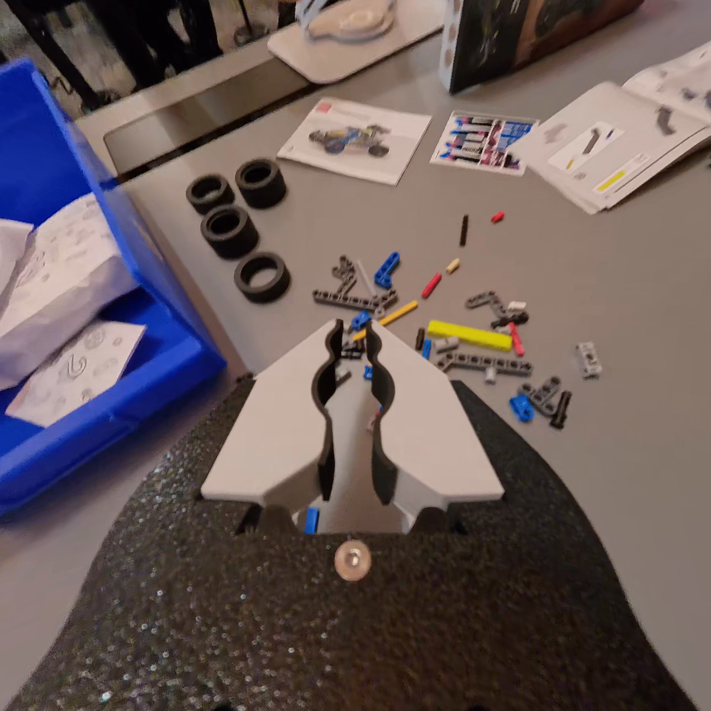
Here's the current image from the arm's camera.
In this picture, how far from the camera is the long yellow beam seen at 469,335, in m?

0.203 metres

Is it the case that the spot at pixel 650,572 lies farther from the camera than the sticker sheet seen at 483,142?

nope

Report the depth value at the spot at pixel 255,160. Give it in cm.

28.2 centimetres

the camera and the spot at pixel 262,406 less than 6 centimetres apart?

nope

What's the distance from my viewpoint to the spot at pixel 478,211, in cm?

25.5 centimetres

